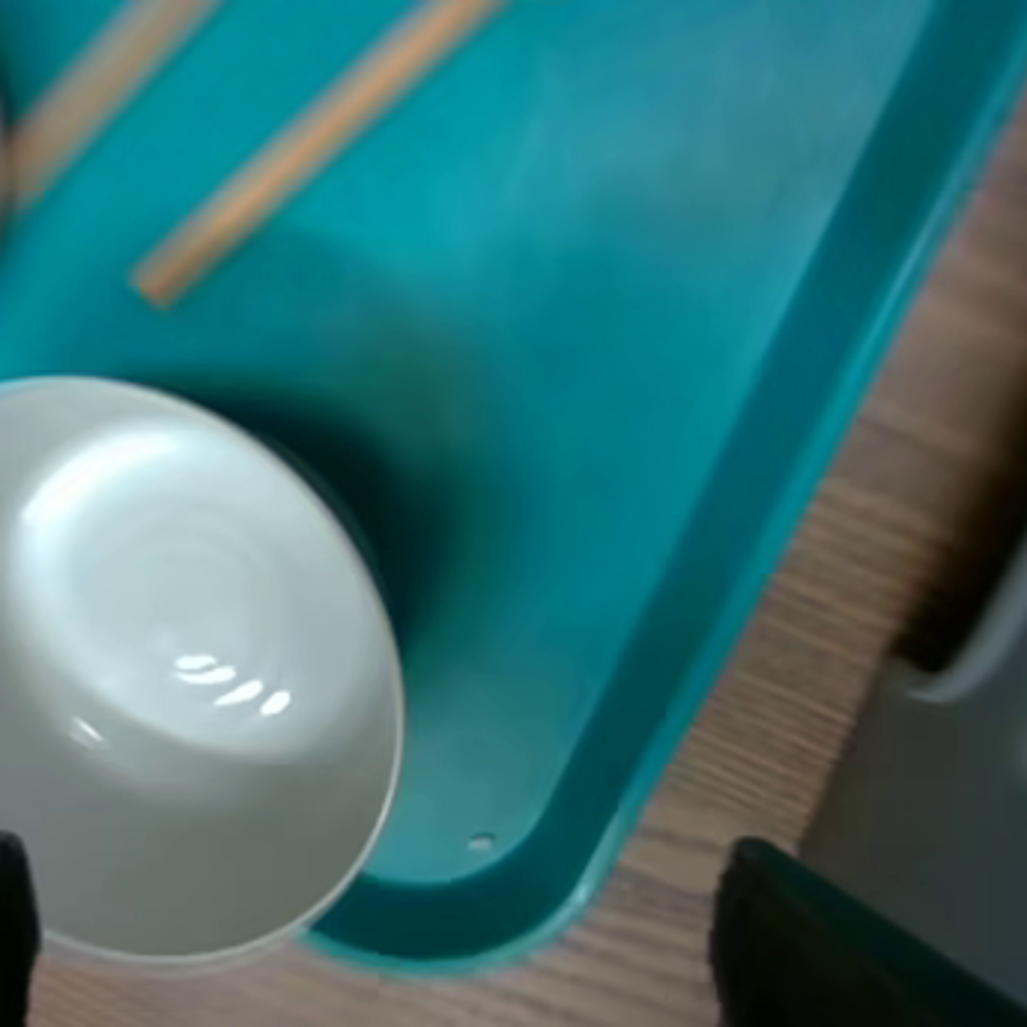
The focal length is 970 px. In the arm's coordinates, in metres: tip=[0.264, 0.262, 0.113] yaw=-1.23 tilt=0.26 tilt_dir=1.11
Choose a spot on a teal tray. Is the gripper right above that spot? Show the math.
Teal tray: pixel (679, 356)
Where the gripper would land: (474, 568)
Error right in the picture ≈ 0.038 m
Error up in the picture ≈ 0.045 m
Picture right, in the arm's axes = (cos(yaw), sin(yaw)) = (cos(-1.23), sin(-1.23)) = (0.334, -0.942)
Picture up, in the arm's axes = (-sin(yaw), cos(yaw)) = (0.942, 0.334)
Move = error right × picture right + error up × picture up = 0.038 × (0.334, -0.942) + 0.045 × (0.942, 0.334) = (0.055, -0.021) m
Target = tip + move = (0.264, 0.262) + (0.055, -0.021) = (0.319, 0.241) m
Length of the move = √(0.055² + (-0.021)²) = 0.059 m
Lined up (within 0.02 m)? 0.059 ≥ 0.02, so no
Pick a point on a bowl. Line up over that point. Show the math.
Bowl: pixel (126, 703)
Where the gripper would land: (474, 568)
Error right in the picture ≈ -0.078 m
Error up in the picture ≈ -0.036 m
Picture right, in the arm's axes = (cos(yaw), sin(yaw)) = (cos(-1.23), sin(-1.23)) = (0.334, -0.942)
Picture up, in the arm's axes = (-sin(yaw), cos(yaw)) = (0.942, 0.334)
Move = error right × picture right + error up × picture up = -0.078 × (0.334, -0.942) + (-0.036) × (0.942, 0.334) = (-0.060, 0.061) m
Target = tip + move = (0.264, 0.262) + (-0.060, 0.061) = (0.204, 0.323) m
Length of the move = √((-0.060)² + 0.061²) = 0.086 m
Lined up already (within 0.02 m)? 0.086 ≥ 0.02, so no
